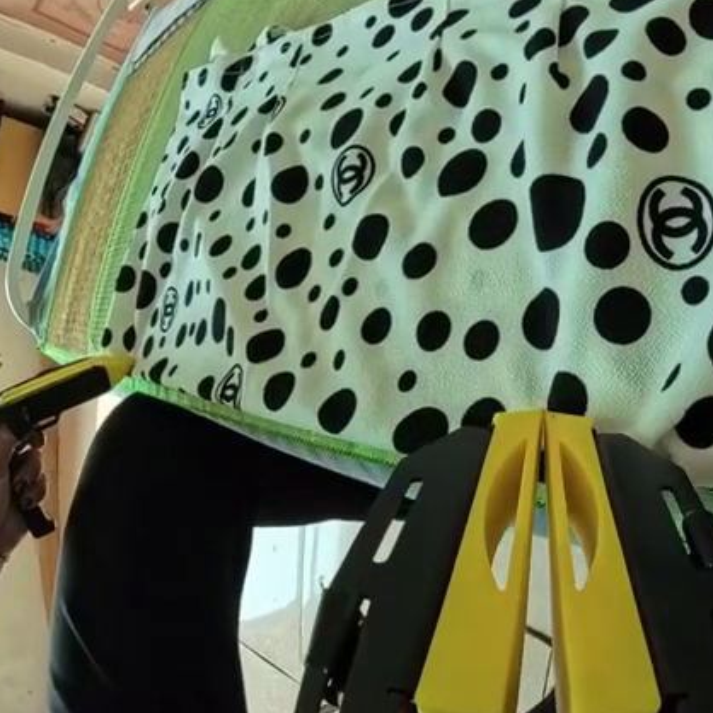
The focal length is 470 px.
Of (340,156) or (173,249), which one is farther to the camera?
(173,249)

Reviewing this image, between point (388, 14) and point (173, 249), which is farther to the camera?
point (173, 249)

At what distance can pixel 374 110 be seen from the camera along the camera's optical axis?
29.3 cm

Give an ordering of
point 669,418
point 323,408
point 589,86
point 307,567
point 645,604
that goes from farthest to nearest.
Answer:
point 307,567
point 323,408
point 589,86
point 669,418
point 645,604

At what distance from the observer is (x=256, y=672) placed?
1.199 meters

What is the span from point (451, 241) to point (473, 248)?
0.014m

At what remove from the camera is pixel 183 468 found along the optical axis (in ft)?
1.390

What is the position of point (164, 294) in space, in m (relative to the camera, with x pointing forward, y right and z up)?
(0.448, -0.182, 0.060)

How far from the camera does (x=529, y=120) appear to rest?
0.200m

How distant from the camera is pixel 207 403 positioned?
1.108 feet

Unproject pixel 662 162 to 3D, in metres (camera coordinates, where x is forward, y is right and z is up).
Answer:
(0.155, 0.113, 0.082)

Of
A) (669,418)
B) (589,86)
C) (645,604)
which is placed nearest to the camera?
(645,604)

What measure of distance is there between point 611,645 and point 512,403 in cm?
14.4

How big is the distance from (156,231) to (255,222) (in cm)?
16.0

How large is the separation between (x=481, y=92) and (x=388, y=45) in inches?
4.84

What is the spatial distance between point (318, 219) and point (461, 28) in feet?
0.491

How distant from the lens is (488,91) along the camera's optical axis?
23.6 centimetres

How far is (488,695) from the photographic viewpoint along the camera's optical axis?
2.08 inches

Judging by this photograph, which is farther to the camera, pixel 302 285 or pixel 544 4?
pixel 302 285

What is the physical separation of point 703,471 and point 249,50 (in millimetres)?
527

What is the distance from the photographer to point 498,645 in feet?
0.194

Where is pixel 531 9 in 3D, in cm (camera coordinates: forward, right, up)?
(22.6, 8.0, 20.3)

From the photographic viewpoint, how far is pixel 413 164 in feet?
0.873
